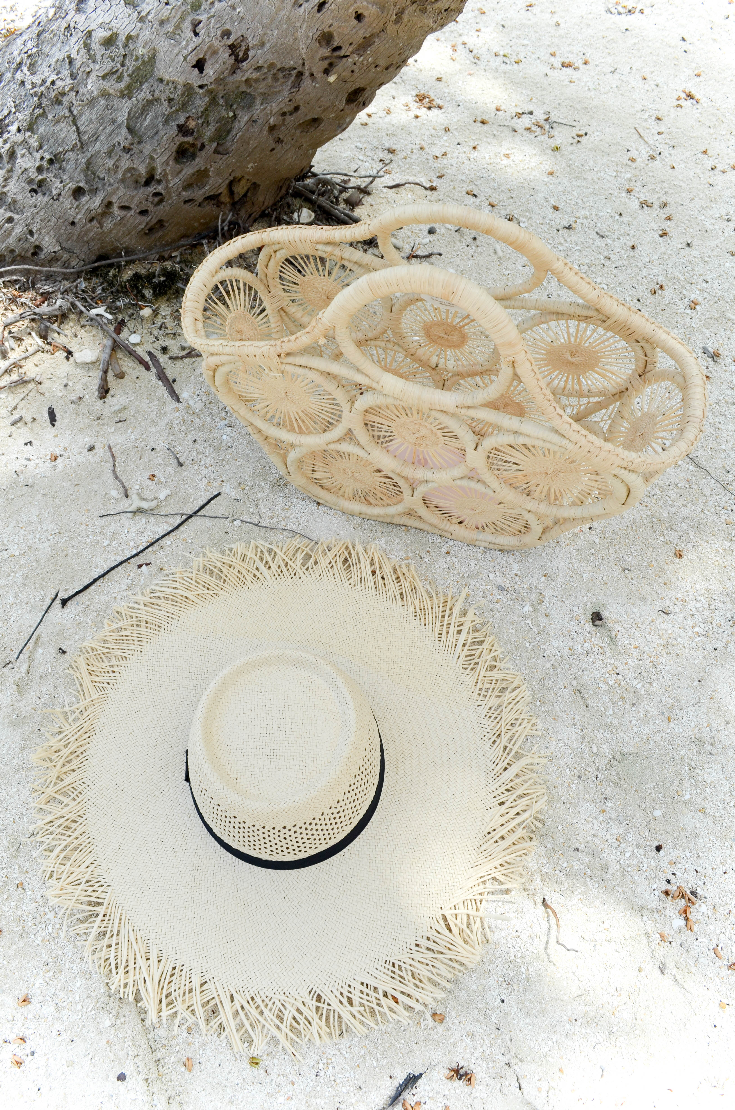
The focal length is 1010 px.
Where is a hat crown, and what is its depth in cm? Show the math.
Pixel: (282, 757)
Edges: (273, 864), (291, 653)
Span in the image = √((291 − 273)² + (864 − 653)²) = 212 px
Physical span ≈ 16.9 cm
Depth = focal length × physical span / span in the image = 1010 × 16.9 / 212 = 80.5 cm
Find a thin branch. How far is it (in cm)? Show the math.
Pixel: (202, 517)
Edges: (100, 513), (315, 542)
Span in the image = √((315 − 100)² + (542 − 513)²) = 217 px
Physical span ≈ 25.2 cm
Depth = focal length × physical span / span in the image = 1010 × 25.2 / 217 = 117.3 cm
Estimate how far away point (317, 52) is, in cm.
115.5
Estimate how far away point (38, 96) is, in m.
1.228
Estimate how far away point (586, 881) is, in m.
0.948
